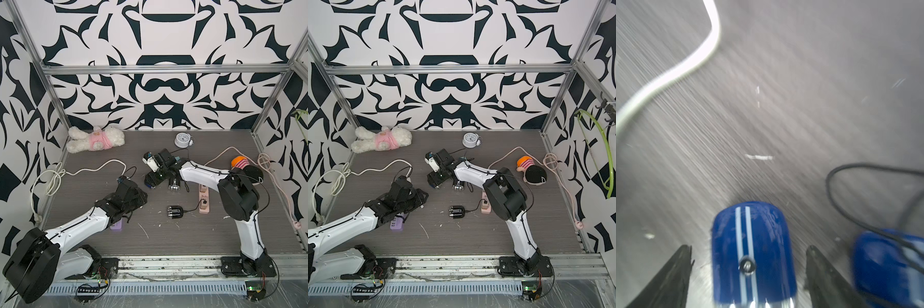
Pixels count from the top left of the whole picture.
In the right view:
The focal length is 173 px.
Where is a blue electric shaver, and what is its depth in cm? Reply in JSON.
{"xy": [753, 234], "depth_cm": 11.0}
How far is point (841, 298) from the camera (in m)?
0.060
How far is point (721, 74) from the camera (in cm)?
16.8
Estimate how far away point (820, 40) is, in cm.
15.8
